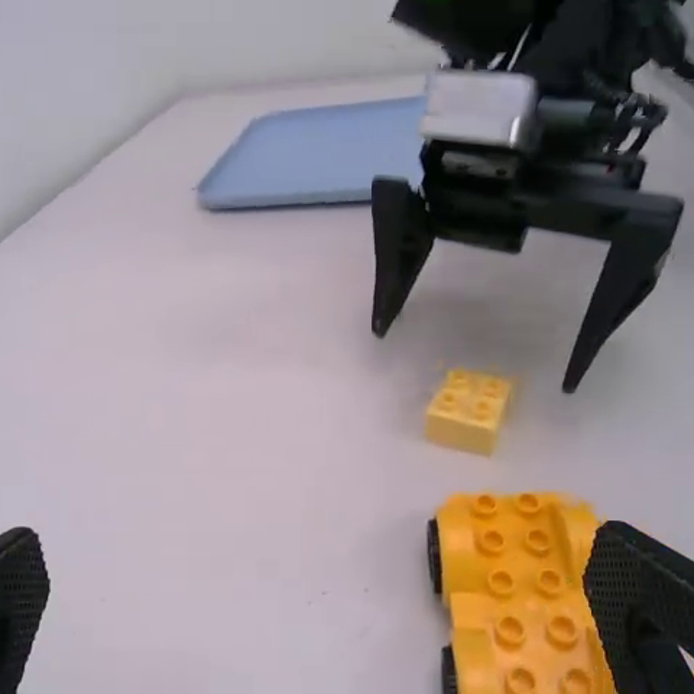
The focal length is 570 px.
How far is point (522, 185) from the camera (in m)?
0.249
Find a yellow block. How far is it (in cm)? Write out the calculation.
Pixel: (467, 408)
Edges: (433, 401), (502, 419)
Span in the image = √((502 − 433)² + (419 − 401)²) = 71 px
Actual span ≈ 3.2 cm
Distance = focal length × actual span ÷ span in the image = 570 × 3.2 ÷ 71 = 25.7 cm
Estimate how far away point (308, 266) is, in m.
0.427
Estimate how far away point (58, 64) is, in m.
0.636
